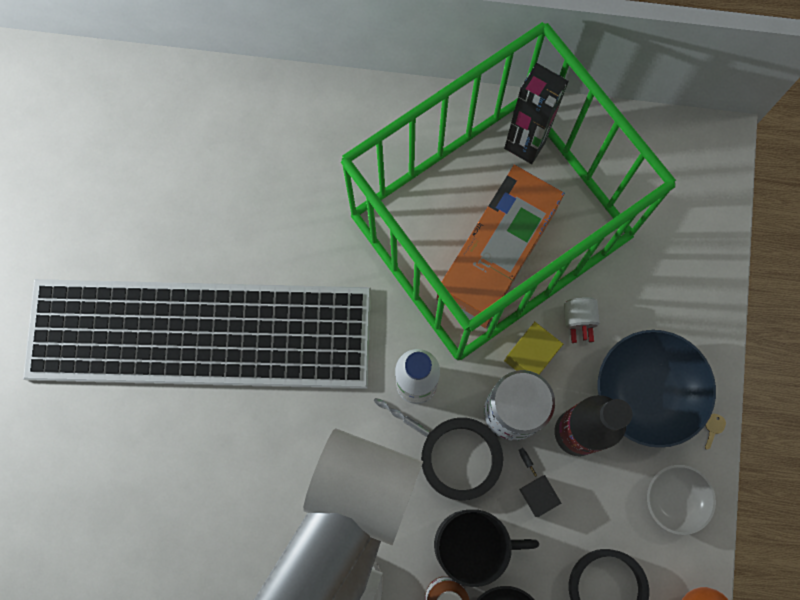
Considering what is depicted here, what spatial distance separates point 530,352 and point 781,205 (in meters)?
1.262

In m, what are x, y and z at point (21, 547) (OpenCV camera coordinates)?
(-0.464, 0.304, 1.189)

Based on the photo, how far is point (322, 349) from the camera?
1.226m

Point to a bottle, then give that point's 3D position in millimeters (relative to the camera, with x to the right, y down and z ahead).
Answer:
(417,376), at (19, 85, 1074)

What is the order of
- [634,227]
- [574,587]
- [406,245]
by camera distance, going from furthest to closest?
[634,227], [574,587], [406,245]

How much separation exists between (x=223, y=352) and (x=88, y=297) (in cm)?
18.9

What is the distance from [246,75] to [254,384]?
0.426m

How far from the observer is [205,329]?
1.229 m

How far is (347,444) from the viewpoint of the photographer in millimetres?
799

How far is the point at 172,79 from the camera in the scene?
1.321 metres

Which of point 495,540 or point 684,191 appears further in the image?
point 684,191

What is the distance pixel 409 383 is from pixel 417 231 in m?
0.251

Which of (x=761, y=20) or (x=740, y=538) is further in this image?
(x=740, y=538)

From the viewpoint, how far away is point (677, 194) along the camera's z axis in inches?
50.47

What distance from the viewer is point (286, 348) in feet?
4.023

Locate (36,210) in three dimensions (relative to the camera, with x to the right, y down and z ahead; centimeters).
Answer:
(-48.1, -11.8, 128.2)

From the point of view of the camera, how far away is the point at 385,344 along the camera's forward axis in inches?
48.85

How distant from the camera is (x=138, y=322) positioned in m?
1.235
